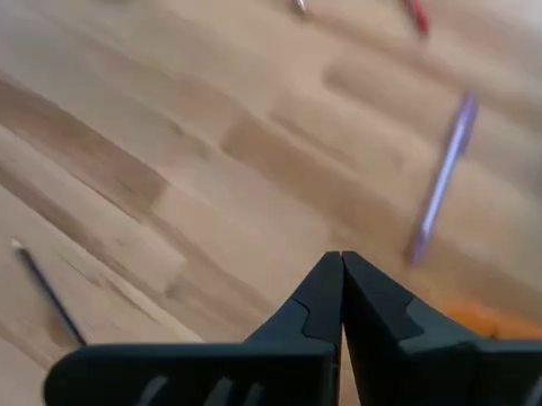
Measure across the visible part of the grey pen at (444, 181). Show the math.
Actual size ≈ 13.6 cm
Edges: (418, 260), (473, 94)
Apparent size = √((473 - 418)² + (260 - 94)²) = 175 px
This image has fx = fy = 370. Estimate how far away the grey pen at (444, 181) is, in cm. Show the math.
Distance from the camera = focal length · actual size / apparent size = 370 · 13.6 / 175 = 28.8 cm
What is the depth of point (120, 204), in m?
0.313
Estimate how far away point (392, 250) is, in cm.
27.3
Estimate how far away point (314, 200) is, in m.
0.289
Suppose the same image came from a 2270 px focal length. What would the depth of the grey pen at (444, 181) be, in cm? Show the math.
Distance from the camera = focal length · actual size / apparent size = 2270 · 13.6 / 175 = 176.4 cm
